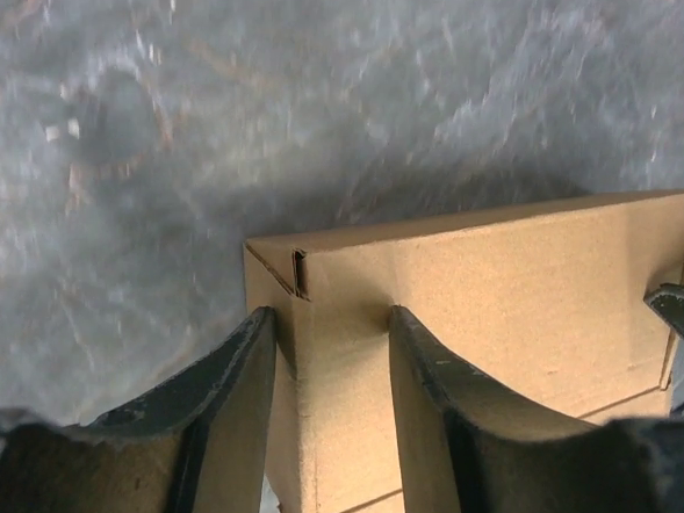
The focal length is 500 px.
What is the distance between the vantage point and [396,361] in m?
0.12

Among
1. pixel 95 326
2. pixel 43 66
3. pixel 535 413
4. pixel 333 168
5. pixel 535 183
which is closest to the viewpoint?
pixel 535 413

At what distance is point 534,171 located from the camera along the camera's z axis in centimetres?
22.5

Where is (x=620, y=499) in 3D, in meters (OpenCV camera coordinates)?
(0.018, 0.016, 0.033)

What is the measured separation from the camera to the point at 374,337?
14.9 cm

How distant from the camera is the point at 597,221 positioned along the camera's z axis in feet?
0.59

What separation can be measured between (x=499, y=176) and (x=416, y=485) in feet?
0.51

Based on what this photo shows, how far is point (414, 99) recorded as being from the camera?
0.615 feet

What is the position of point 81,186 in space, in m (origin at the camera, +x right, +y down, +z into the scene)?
(-0.077, -0.021, 0.147)

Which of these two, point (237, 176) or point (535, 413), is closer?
point (535, 413)

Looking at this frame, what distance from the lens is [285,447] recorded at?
0.16m

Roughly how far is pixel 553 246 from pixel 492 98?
6.9 centimetres

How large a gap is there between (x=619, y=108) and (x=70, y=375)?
257 millimetres

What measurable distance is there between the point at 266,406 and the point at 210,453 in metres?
0.05

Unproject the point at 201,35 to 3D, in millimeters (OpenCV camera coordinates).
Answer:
(-42, -66, 149)

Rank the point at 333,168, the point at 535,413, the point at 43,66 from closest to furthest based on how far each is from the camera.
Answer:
the point at 535,413
the point at 43,66
the point at 333,168

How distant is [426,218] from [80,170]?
0.390 ft

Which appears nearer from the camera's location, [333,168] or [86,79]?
[86,79]

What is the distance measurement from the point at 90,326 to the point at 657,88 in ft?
0.89

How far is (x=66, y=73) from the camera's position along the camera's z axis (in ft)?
0.45

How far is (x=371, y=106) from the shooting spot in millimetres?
181

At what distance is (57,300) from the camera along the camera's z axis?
0.504ft

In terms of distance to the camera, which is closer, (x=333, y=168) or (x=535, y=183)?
(x=333, y=168)
